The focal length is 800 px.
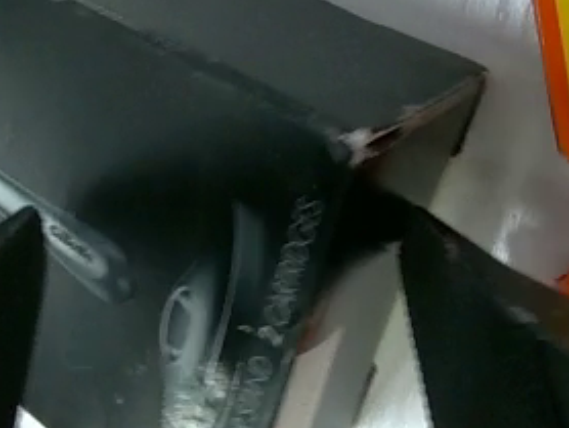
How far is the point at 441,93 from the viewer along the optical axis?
0.456ft

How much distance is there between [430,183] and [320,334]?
0.118ft

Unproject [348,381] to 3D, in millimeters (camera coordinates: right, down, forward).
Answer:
(13, 34, 174)

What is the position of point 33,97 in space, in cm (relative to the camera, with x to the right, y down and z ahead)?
(-4.7, -2.2, 14.6)

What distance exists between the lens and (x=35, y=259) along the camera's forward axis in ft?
0.454

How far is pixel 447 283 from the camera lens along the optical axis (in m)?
0.118

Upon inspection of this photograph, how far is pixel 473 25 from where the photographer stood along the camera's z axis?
156 millimetres

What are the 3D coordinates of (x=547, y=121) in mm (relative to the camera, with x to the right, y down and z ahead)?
(50, -18, 154)

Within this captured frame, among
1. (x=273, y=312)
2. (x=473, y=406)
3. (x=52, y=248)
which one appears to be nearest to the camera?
(x=473, y=406)

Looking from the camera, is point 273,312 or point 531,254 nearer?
point 273,312

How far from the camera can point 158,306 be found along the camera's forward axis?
0.146 metres

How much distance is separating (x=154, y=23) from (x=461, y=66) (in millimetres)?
60

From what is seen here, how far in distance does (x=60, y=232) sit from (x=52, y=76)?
3.1cm

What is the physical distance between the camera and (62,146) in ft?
0.479

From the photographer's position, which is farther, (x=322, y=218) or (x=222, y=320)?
(x=222, y=320)

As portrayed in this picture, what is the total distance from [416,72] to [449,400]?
57 millimetres

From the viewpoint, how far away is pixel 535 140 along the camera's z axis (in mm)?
156

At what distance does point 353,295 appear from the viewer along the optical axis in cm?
14.4

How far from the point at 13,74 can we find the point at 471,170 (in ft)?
0.305

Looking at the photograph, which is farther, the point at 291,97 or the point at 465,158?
the point at 465,158

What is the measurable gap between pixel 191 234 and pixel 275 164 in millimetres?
23

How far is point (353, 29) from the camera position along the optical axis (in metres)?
0.157

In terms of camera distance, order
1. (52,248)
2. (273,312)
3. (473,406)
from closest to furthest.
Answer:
(473,406) < (273,312) < (52,248)
